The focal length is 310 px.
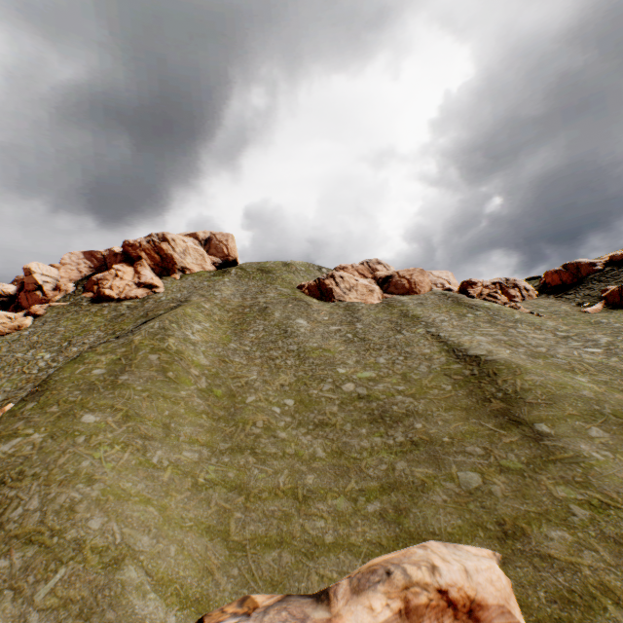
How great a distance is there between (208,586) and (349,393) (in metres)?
17.4

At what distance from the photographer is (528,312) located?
4438cm

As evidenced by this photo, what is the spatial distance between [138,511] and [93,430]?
794cm

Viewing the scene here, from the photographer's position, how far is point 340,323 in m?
45.8

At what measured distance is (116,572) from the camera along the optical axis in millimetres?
12148

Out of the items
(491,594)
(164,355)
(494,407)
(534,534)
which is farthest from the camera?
(164,355)

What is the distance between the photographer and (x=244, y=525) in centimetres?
1592

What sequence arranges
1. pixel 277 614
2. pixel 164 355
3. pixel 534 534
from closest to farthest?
1. pixel 277 614
2. pixel 534 534
3. pixel 164 355

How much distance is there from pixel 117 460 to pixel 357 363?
22.4m

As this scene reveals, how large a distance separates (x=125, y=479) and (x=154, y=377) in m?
12.1

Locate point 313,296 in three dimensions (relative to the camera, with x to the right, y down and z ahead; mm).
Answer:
(469, -2911, 60094)

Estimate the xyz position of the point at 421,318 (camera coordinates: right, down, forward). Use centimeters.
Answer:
(1516, 101, 4312)

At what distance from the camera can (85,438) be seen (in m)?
19.2

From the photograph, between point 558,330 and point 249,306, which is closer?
point 558,330

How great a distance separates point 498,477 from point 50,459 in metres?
24.7

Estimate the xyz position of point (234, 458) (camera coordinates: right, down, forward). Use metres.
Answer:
(-5.14, 9.74, 20.70)

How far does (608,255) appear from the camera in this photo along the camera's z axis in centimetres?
5291

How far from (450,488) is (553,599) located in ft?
18.9

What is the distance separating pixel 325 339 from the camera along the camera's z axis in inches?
1591

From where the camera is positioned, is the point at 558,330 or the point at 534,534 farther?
the point at 558,330

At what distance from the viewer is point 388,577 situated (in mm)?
10914

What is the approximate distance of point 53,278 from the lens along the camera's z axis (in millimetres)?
63844

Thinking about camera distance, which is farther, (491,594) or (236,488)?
(236,488)
